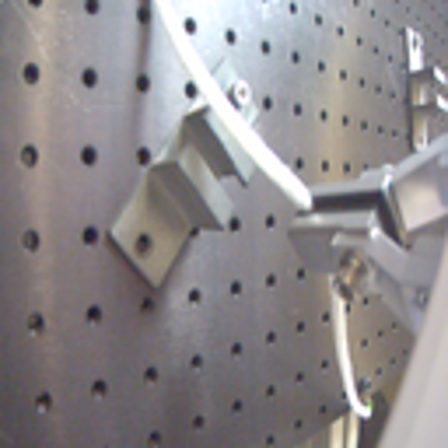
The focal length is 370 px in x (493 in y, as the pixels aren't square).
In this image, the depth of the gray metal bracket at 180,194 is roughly 158 mm.
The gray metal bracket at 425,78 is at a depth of 302 mm.
